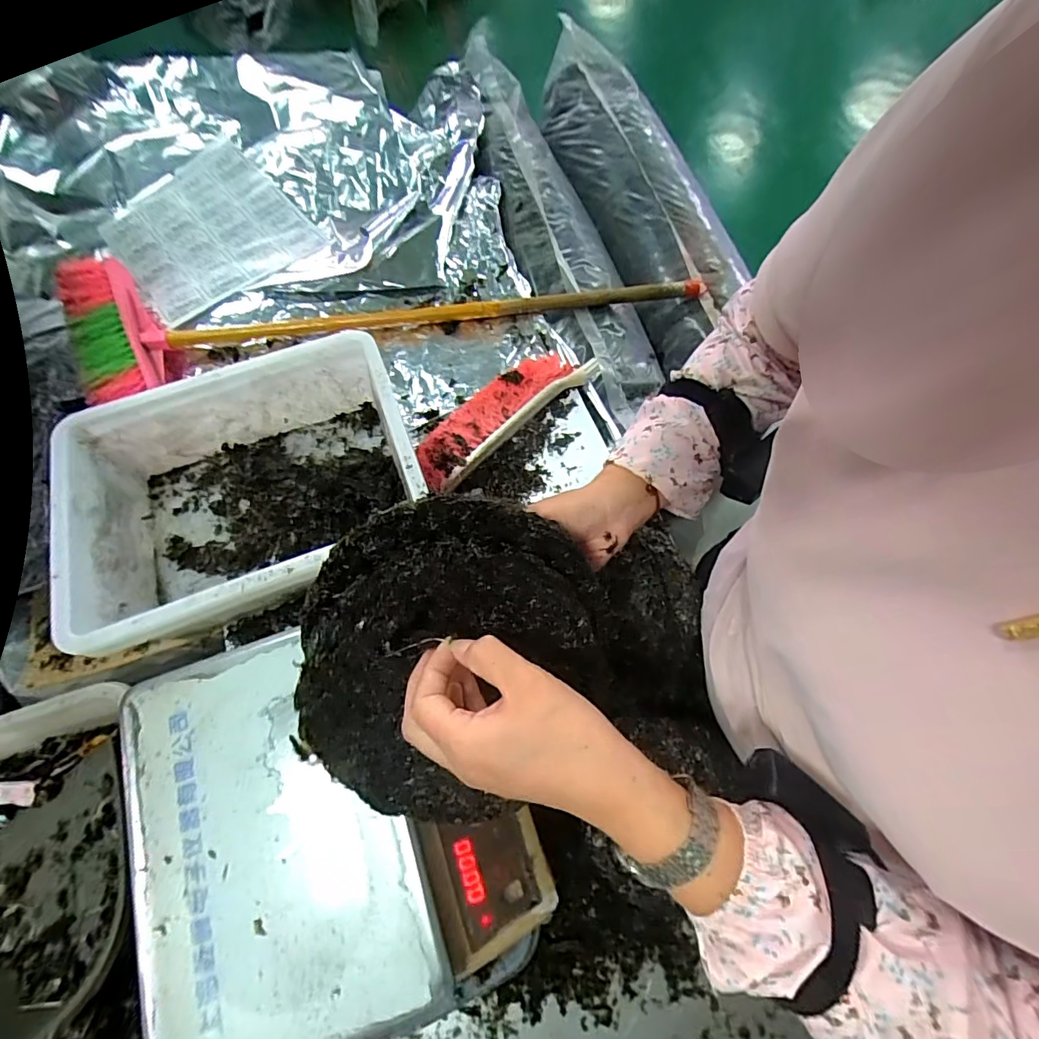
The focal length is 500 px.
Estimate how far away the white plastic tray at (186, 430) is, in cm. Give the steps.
Opposite edges: (49, 549), (410, 439)
Real size across the view ≈ 44.0 cm
Size in the image = sqrt((410 - 49)^2 + (549 - 439)^2) = 377 px
Distance = focal length * real size / size in the image = 500 * 44.0 / 377 = 58.4 cm
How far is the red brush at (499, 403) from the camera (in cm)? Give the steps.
Opposite edges: (429, 488), (594, 358)
Real size across the view ≈ 28.1 cm
Size in the image = sqrt((594 - 429)^2 + (488 - 358)^2) = 210 px
Distance = focal length * real size / size in the image = 500 * 28.1 / 210 = 66.9 cm
